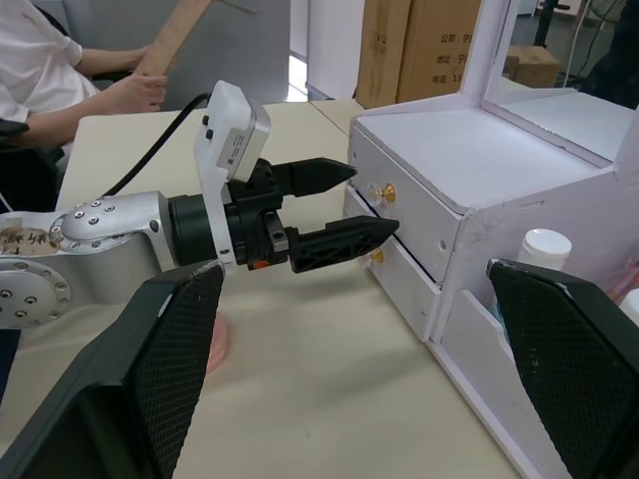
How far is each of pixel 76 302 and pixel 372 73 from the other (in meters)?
0.576

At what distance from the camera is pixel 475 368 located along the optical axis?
0.238 m

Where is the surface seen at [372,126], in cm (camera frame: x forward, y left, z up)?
(31.4, -4.2, 8.8)

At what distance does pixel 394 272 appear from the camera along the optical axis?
11.64 inches

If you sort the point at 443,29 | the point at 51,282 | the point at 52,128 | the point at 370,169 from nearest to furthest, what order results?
1. the point at 51,282
2. the point at 370,169
3. the point at 443,29
4. the point at 52,128

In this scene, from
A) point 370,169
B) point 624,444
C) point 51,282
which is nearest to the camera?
point 624,444

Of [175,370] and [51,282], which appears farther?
[51,282]

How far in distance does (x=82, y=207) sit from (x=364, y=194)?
7.82 inches

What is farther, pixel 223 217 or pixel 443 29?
pixel 443 29

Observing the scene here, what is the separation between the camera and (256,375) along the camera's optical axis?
263mm

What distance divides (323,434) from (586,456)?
0.189 m

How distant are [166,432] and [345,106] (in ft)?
2.358

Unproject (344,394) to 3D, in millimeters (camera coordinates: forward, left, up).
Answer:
(256, -16, -99)

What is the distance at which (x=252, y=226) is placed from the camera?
0.245 meters

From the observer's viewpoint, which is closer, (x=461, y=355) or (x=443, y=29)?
(x=461, y=355)

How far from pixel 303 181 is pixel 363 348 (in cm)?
13.6

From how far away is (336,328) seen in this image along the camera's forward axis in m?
0.300

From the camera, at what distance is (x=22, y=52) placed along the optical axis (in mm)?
919

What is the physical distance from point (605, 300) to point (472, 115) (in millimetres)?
308

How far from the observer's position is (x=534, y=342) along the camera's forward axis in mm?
83

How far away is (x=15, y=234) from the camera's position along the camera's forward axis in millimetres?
220

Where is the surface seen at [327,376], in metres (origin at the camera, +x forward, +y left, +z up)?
(0.266, -0.005, -0.091)

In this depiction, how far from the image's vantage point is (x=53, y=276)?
21.9 cm
